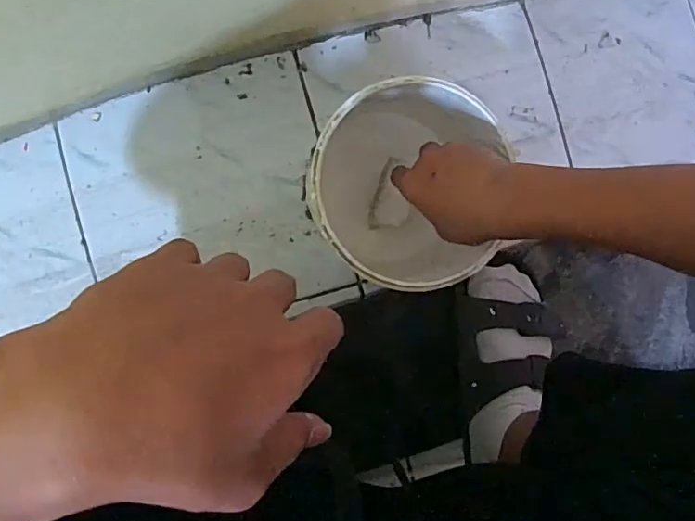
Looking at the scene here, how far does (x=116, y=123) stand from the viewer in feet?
2.016

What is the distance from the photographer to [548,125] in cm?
67.3

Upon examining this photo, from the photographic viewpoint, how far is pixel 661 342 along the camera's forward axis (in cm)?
69.5

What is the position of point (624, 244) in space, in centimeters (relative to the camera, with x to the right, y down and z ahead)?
(17.4, -0.8, 32.9)

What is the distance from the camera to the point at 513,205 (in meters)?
0.386

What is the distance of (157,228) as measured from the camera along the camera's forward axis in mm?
636

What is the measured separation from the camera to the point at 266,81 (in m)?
0.628

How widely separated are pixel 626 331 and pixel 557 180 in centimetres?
42.7

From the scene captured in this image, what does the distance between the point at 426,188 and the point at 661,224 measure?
0.640 ft

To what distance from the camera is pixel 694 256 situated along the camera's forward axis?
0.285 meters

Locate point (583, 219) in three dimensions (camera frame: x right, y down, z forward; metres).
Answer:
(0.151, -0.025, 0.344)

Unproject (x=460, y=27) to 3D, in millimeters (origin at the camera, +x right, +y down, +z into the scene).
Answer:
(141, -284, 651)

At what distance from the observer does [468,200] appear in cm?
41.7

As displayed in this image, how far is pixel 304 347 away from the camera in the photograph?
0.203 m
